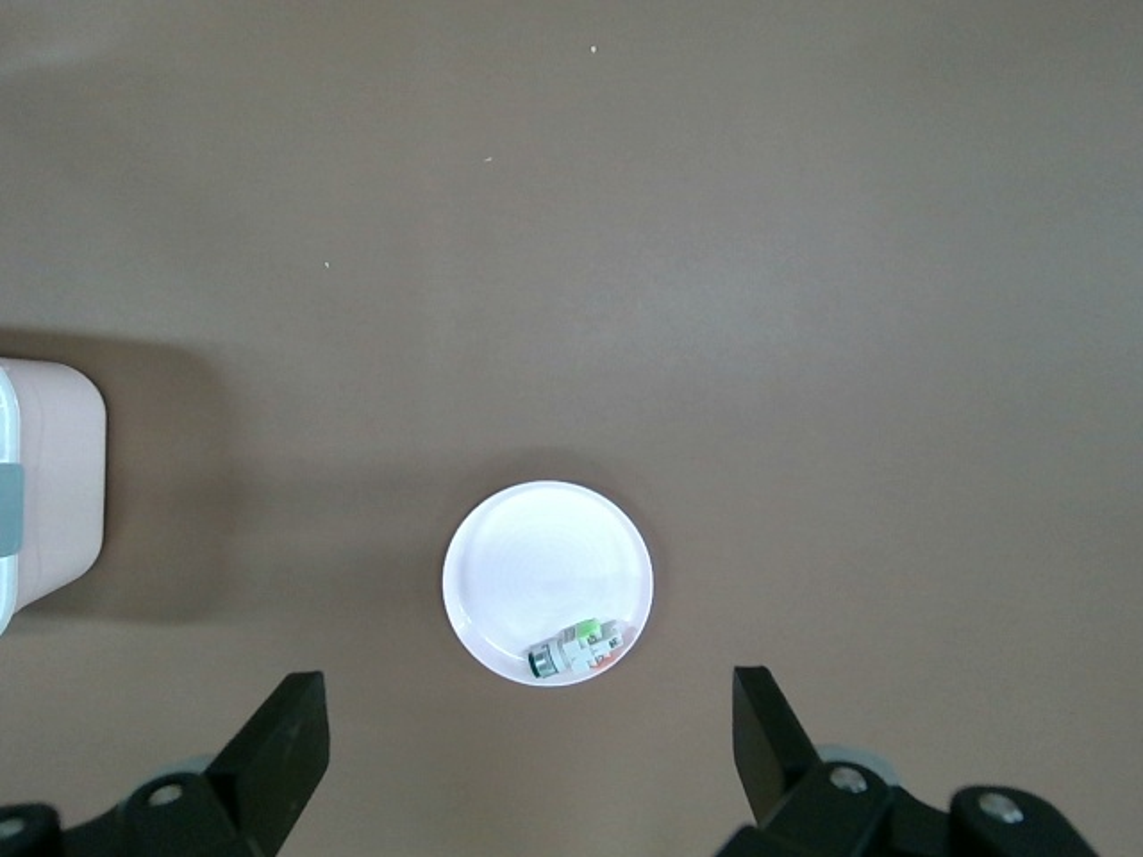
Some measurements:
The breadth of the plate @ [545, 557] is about 18.4 centimetres.
